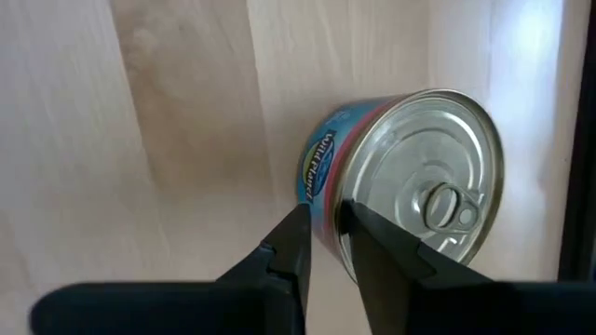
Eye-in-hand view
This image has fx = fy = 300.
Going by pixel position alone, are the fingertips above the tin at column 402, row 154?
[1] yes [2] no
[2] no
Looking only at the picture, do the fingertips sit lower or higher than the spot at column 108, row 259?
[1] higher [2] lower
[1] higher
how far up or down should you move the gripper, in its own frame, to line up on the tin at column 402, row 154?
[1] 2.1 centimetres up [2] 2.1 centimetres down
[1] 2.1 centimetres up
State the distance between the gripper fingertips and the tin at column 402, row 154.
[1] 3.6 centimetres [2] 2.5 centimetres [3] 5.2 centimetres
[1] 3.6 centimetres
